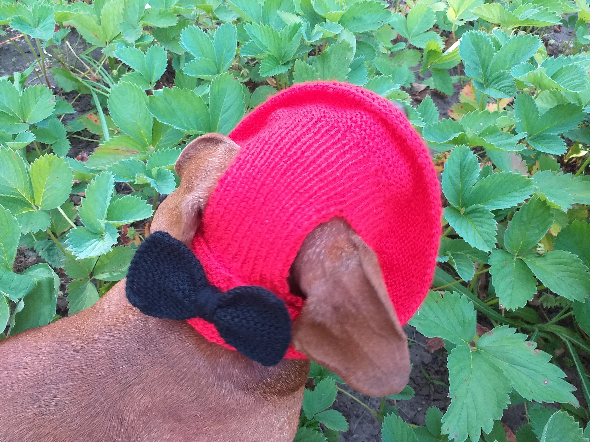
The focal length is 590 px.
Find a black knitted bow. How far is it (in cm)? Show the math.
Location: (196, 297)
Opposite edges: (132, 260), (288, 343)
Apparent size = sqrt((288 - 132)**2 + (343 - 260)**2) = 177 px
True size ~ 10.3 cm
Distance from the camera = focal length * true size / apparent size = 590 * 10.3 / 177 = 34.3 cm
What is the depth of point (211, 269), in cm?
34.8
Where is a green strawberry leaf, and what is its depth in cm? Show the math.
Location: (38, 299)
Opposite edges: (23, 330), (50, 267)
Apparent size = sqrt((50 - 23)**2 + (330 - 267)**2) = 69 px
True size ~ 6.3 cm
Distance from the camera = focal length * true size / apparent size = 590 * 6.3 / 69 = 53.9 cm
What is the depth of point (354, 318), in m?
0.316
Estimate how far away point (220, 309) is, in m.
0.333
